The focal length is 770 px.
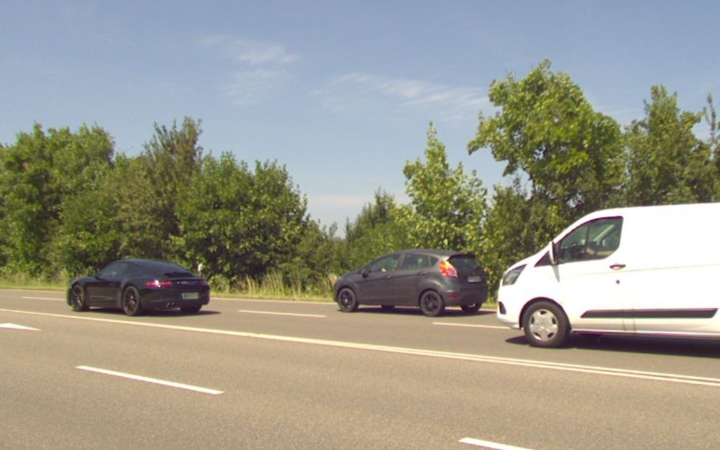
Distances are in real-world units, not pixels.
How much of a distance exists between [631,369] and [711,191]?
11.9 metres

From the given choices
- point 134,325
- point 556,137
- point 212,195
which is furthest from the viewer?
point 212,195

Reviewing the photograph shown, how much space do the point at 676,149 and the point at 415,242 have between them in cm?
838

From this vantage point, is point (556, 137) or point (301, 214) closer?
point (556, 137)

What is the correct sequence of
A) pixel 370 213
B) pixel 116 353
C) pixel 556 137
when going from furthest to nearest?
pixel 370 213 → pixel 556 137 → pixel 116 353

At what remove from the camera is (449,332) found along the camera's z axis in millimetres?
13821

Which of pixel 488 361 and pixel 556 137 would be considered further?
pixel 556 137

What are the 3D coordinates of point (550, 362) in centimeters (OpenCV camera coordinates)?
(243, 171, 976)

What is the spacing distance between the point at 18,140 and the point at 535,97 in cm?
3257

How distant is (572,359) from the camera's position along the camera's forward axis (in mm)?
9994

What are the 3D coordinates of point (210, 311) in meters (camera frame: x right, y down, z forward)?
(-3.09, 1.75, 15.91)

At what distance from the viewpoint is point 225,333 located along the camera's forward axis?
1413 cm

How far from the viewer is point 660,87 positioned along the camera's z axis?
927 inches

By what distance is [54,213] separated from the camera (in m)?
42.5

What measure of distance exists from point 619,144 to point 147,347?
14968 millimetres

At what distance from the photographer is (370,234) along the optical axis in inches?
1147

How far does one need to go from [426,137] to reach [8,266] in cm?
3167

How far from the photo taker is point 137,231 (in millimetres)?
34674

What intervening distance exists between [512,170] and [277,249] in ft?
38.8

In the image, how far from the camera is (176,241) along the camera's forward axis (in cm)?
3547

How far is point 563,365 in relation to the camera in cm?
957

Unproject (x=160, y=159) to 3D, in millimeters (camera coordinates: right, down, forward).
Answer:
(-8761, -2812, 33859)

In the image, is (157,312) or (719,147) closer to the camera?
(157,312)
